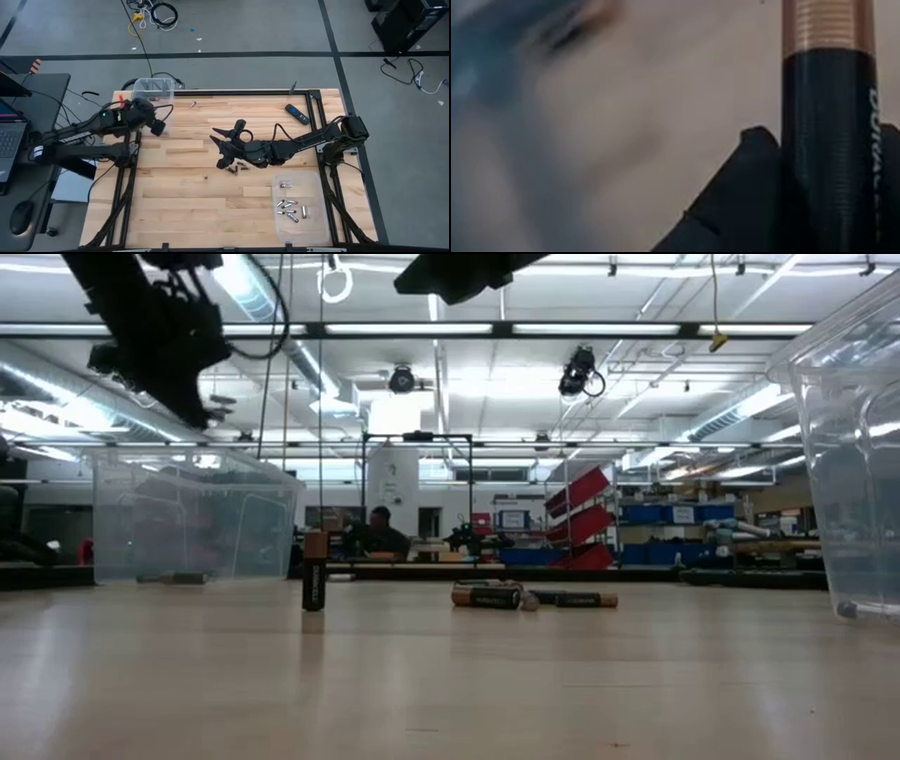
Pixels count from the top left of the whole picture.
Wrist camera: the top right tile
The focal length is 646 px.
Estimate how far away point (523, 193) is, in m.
0.323
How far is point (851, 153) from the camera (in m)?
0.086
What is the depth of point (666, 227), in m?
0.301
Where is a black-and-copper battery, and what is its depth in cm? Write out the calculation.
Position in the image: (831, 116)
Endpoints: (781, 125), (880, 125)
Span in the image = 880 - 781 = 99 px
Actual span ≈ 1.4 cm
Distance from the camera = focal length * actual span / span in the image = 646 * 1.4 / 99 = 9.1 cm
